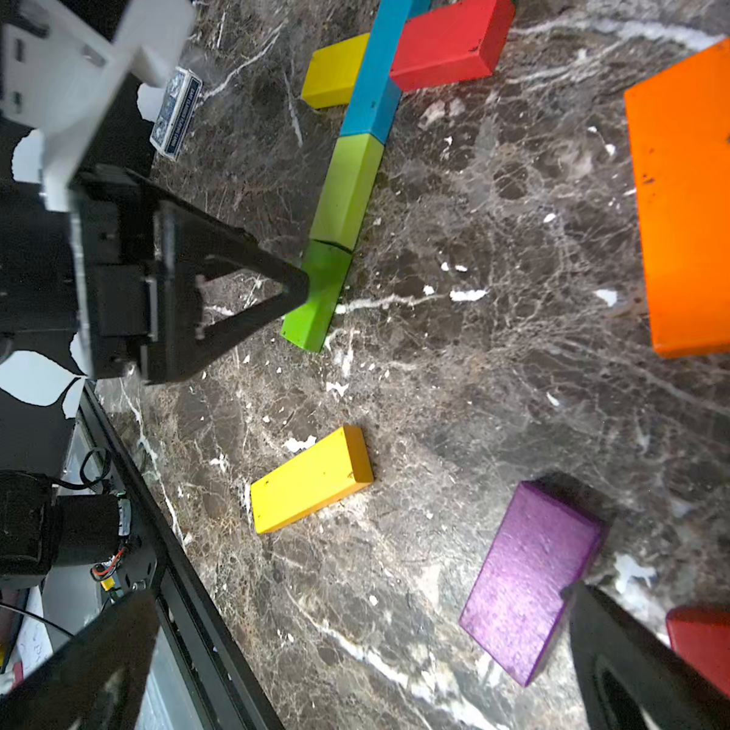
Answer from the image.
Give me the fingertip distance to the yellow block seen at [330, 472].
I'd put it at 12.3 cm.
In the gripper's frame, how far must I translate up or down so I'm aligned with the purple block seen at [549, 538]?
You'd move 2.1 cm down.
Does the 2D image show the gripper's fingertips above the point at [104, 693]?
Yes.
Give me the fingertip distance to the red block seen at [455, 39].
I'd put it at 23.5 cm.
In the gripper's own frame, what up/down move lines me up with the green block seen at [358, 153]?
Move the gripper 8.9 cm up.
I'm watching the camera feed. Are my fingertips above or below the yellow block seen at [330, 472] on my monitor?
In the photo, the fingertips are below the yellow block seen at [330, 472].
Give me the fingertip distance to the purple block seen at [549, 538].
I'd put it at 7.9 cm.
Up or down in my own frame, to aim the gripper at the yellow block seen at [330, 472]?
It's down.
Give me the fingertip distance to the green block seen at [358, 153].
I'd put it at 22.4 cm.
